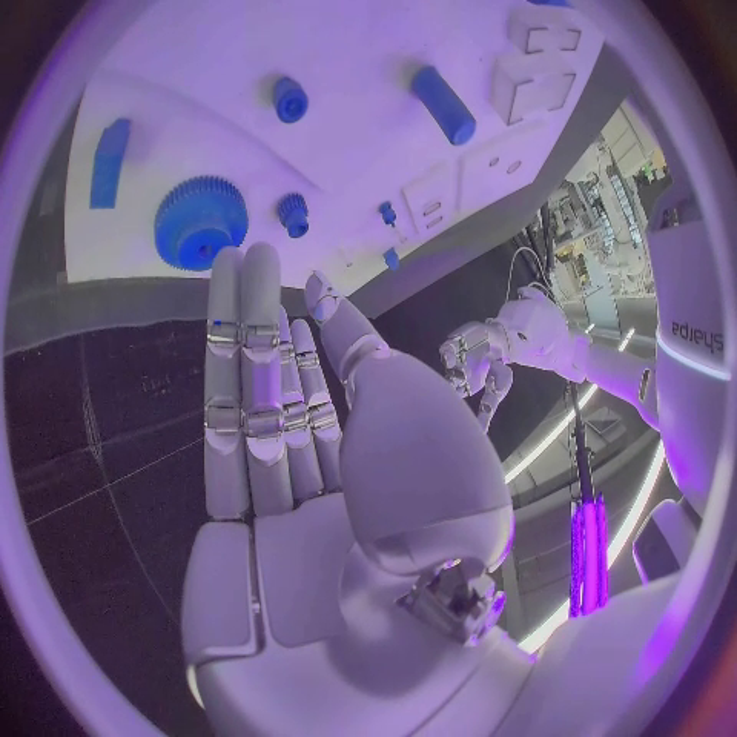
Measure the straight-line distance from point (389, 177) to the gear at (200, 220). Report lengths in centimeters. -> about 15.0 cm
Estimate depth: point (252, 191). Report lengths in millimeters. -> about 104 mm
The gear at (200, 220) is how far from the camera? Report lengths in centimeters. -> about 7.9 cm
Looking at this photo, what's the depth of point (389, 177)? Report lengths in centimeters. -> about 15.2 cm
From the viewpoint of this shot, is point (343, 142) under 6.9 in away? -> yes
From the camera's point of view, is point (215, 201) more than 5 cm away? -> yes
